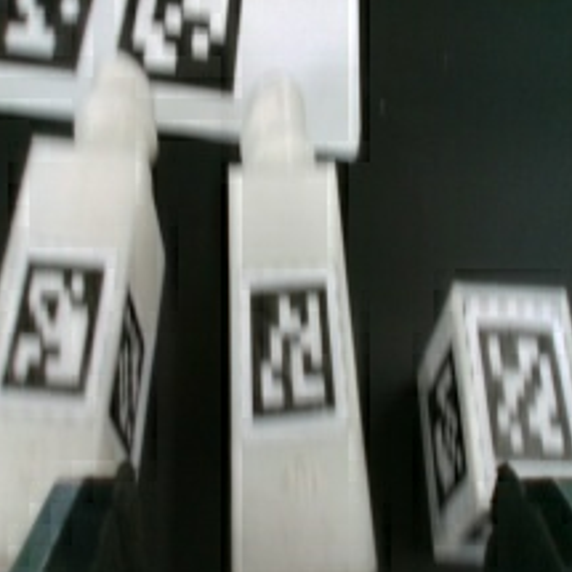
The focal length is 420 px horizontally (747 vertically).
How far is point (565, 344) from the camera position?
10.6cm

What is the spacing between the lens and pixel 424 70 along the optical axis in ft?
0.561

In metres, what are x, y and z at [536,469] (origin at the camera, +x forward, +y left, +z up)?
(0.097, -0.058, -0.024)

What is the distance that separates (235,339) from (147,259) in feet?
0.119

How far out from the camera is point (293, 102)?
0.432ft

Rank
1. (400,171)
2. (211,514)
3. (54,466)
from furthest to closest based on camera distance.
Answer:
(400,171)
(211,514)
(54,466)

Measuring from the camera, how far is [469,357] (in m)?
0.105

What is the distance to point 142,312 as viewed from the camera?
12.1 cm

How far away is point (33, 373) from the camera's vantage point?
9.8 centimetres

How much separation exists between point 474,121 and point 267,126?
3.46 inches

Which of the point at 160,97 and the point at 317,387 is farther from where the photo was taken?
the point at 160,97

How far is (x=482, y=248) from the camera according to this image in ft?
0.487

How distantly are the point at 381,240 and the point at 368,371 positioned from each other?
2.9 cm

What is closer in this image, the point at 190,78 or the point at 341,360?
the point at 341,360

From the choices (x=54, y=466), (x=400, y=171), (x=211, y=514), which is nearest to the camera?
(x=54, y=466)

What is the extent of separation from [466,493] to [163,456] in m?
0.083

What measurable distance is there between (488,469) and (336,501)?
0.036 m

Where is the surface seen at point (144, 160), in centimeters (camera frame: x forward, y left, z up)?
(12.5, 4.2, 2.1)

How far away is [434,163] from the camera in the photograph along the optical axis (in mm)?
158

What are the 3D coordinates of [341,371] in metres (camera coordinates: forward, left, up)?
(0.103, -0.014, -0.012)

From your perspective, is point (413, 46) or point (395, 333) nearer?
point (395, 333)

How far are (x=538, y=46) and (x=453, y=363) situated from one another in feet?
0.376

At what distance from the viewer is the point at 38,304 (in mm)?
103
